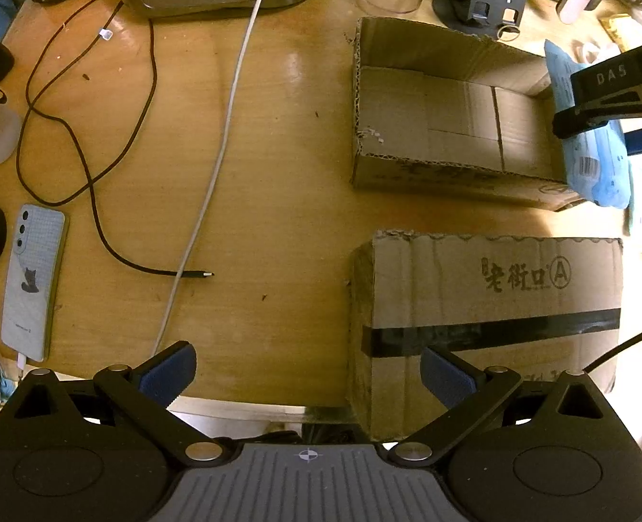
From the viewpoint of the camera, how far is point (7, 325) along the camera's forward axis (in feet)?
0.885

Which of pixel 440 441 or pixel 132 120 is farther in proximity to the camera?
pixel 132 120

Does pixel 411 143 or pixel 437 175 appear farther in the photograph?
pixel 411 143

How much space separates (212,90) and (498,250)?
0.289 meters

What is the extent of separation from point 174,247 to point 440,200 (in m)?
0.241

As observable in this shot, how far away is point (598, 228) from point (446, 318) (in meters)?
0.273

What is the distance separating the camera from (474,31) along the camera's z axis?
1.013ft

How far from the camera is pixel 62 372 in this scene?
28.1cm

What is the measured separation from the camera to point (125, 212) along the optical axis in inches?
11.59

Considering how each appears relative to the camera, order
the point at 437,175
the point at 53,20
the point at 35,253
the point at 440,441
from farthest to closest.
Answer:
the point at 53,20, the point at 35,253, the point at 437,175, the point at 440,441

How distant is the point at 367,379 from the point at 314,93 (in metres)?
0.253

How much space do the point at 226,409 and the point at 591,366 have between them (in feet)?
1.023

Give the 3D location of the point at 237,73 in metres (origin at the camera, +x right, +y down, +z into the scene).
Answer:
(-0.073, -0.168, 0.280)

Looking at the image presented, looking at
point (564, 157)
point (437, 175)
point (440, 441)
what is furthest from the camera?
point (437, 175)

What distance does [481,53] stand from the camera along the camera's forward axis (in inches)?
10.40

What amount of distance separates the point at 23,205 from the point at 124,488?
1.257 feet

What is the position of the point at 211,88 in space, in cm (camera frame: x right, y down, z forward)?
(-10.6, -16.9, 30.6)

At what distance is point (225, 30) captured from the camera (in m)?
0.311

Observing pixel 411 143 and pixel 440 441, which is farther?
pixel 411 143

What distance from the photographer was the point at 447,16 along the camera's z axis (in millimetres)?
323

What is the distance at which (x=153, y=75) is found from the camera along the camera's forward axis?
304 mm

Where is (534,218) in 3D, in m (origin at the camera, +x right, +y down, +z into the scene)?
(0.216, -0.042, 0.310)

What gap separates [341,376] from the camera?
293 mm
